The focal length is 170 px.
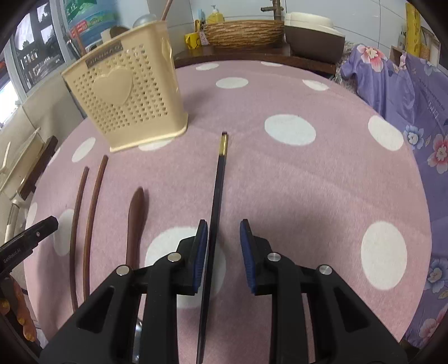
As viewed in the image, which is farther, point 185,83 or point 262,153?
point 185,83

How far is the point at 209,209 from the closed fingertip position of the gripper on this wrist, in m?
0.029

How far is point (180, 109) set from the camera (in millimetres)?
217

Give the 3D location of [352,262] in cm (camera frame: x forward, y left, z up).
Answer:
(10.2, -10.8, -6.8)

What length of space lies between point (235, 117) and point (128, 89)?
0.497 ft

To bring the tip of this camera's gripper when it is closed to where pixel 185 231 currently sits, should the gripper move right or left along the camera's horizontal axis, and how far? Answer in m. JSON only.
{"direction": "left", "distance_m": 0.033}

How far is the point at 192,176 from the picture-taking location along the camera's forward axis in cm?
17.9

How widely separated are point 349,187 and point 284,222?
0.277ft

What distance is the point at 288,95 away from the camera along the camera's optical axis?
26.7cm

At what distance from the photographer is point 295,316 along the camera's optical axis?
41mm

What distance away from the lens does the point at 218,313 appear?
9.8 cm

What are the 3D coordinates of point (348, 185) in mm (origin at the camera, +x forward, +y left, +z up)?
(146, -130, -5)

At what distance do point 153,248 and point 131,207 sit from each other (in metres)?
0.047

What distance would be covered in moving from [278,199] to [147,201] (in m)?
0.129

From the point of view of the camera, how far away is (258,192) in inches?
6.20

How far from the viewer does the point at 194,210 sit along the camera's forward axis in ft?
0.507

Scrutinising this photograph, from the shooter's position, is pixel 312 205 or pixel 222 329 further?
pixel 312 205

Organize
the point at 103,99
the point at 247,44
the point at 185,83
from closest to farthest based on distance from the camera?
the point at 103,99 < the point at 185,83 < the point at 247,44

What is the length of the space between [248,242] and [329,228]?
8.7 cm

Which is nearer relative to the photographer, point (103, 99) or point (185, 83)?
point (103, 99)

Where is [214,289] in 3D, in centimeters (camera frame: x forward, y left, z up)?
(11.0, 0.6, -8.1)

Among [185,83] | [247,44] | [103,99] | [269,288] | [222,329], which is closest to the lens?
[269,288]

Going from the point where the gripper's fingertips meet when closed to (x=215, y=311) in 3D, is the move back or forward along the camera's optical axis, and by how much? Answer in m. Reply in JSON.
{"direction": "back", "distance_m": 0.030}

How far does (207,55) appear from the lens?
1.887 feet

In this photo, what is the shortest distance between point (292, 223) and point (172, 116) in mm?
186

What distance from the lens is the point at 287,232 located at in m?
0.130

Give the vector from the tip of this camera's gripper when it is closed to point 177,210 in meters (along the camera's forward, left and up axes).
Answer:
(0.028, 0.044, 0.009)
